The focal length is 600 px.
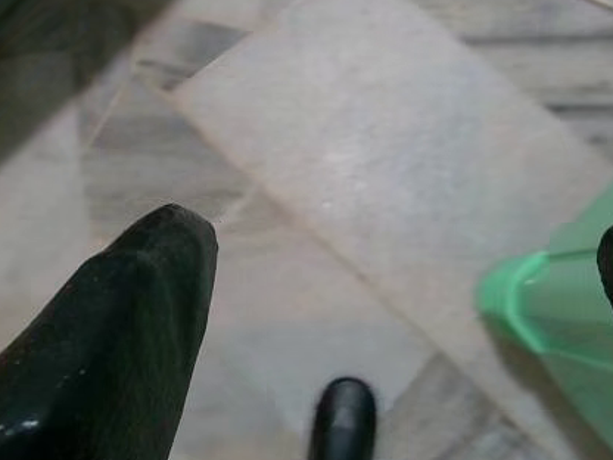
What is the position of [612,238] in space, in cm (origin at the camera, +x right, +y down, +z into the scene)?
(5.2, 0.1, 9.7)

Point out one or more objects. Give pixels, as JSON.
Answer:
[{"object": "green plastic stool", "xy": [562, 297]}]

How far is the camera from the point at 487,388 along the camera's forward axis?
64.9 cm

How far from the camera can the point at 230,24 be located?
0.74 metres

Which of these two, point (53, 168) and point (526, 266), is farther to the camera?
point (53, 168)

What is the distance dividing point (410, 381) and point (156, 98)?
44.8cm

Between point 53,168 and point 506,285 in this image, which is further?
point 53,168

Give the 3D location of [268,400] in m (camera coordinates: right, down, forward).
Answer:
(-0.039, 0.187, 0.676)

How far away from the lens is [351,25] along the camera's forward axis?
2.357ft

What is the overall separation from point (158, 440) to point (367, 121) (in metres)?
0.65

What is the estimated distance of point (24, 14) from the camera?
799mm

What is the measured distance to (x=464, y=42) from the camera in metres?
0.70

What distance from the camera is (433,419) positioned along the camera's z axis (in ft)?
2.14

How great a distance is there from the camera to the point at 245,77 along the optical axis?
72.5cm

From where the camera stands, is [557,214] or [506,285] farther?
[557,214]

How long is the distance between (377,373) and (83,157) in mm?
432

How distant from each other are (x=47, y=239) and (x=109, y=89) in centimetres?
19.5

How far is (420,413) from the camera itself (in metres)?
0.66
